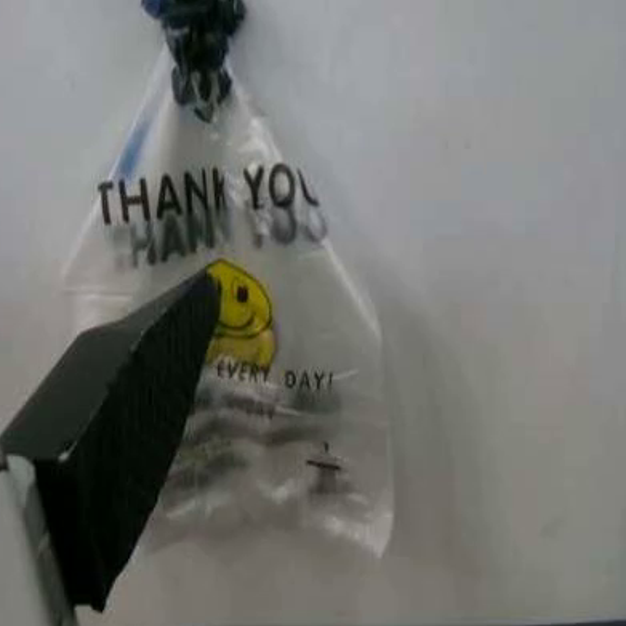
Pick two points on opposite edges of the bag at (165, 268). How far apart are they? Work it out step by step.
Real span ≈ 25.4 cm
Edge pixels: (72, 299), (327, 216)
Apparent span = sqrt((327 - 72)^2 + (299 - 216)^2) = 268 px
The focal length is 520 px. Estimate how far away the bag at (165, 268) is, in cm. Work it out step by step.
Depth = focal length * real span / apparent span = 520 * 25.4 / 268 = 49.3 cm
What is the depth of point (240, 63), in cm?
47.7
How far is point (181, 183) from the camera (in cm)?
48.3
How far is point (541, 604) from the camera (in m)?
0.61
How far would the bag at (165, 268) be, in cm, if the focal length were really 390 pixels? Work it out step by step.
Depth = focal length * real span / apparent span = 390 * 25.4 / 268 = 37.0 cm
